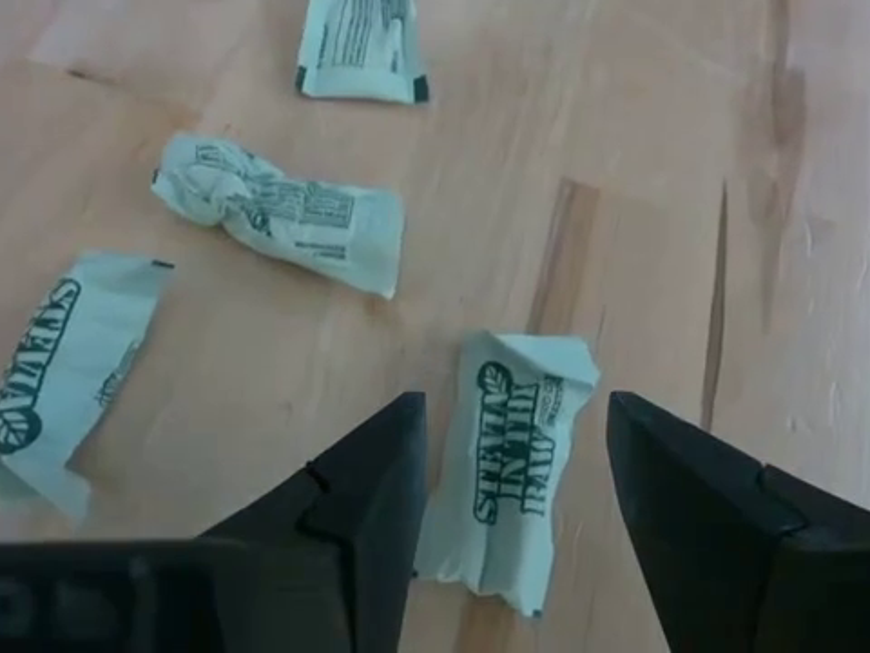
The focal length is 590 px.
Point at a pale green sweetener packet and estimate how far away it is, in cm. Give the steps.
Pixel: (66, 372)
Edges: (20, 500), (106, 252)
Size in pixels = sqrt((106 - 20)**2 + (500 - 252)**2) = 262 px
Real size ~ 4.6 cm
Depth = focal length * real size / size in pixels = 590 * 4.6 / 262 = 10.4 cm
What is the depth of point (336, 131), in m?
0.144
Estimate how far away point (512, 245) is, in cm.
14.1
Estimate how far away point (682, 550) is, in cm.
8.0
